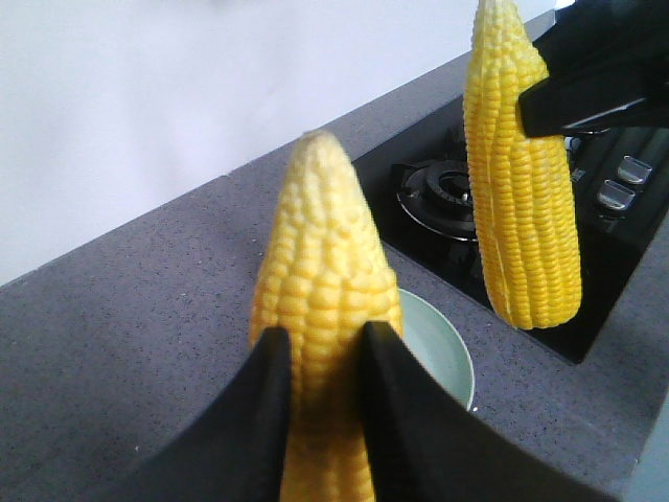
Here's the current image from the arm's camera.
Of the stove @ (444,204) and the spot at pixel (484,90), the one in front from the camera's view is the spot at pixel (484,90).
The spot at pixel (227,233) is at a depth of 25.2 inches.
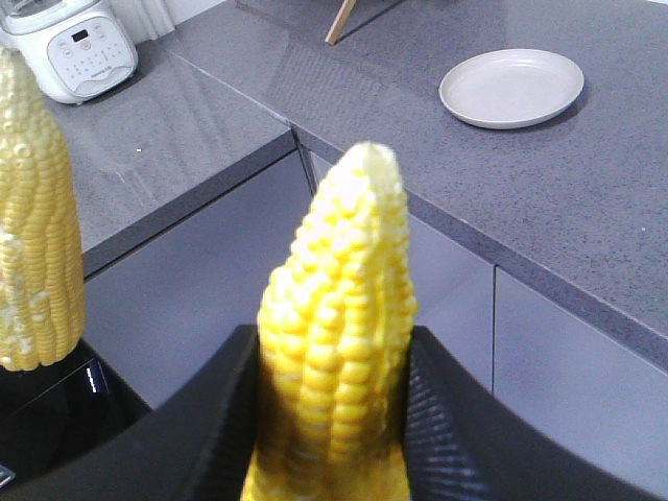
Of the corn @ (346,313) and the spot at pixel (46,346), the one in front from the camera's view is the corn @ (346,313).
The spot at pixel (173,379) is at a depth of 40.5 inches.
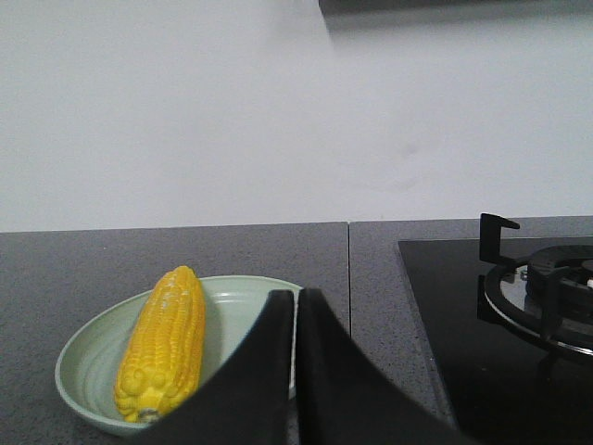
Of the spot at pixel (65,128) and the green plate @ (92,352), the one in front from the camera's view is the green plate @ (92,352).
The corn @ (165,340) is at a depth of 11.6 inches.
